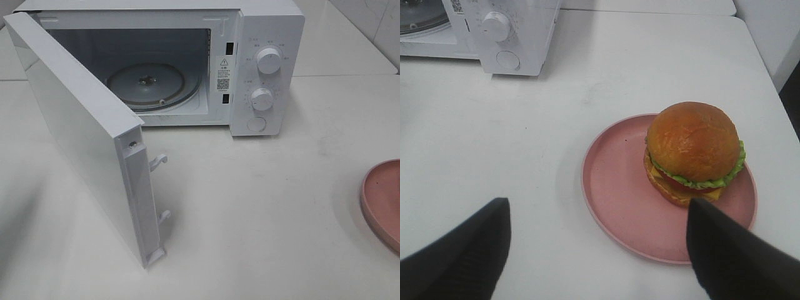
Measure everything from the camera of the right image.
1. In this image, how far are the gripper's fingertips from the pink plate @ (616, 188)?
My estimate: 0.277 m.
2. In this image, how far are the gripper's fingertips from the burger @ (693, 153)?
My estimate: 0.216 m.
